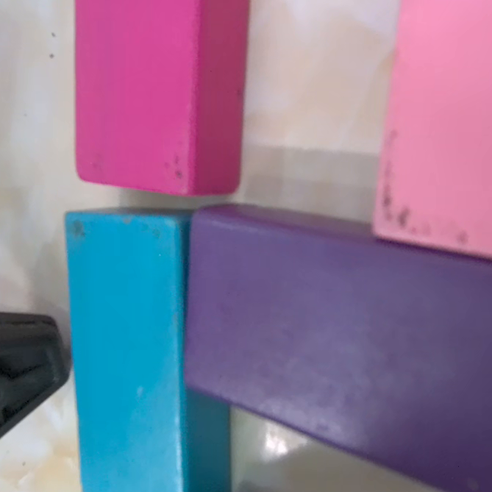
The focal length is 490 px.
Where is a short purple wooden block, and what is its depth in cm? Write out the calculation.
Pixel: (468, 370)
Edge pixels: (383, 465), (432, 250)
Apparent size = sqrt((432 - 383)^2 + (465 - 250)^2) = 221 px
Actual size ≈ 2.8 cm
Distance from the camera = focal length * actual size / apparent size = 490 * 2.8 / 221 = 6.2 cm
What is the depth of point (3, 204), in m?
0.133
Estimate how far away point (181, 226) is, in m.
0.081
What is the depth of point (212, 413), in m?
0.092
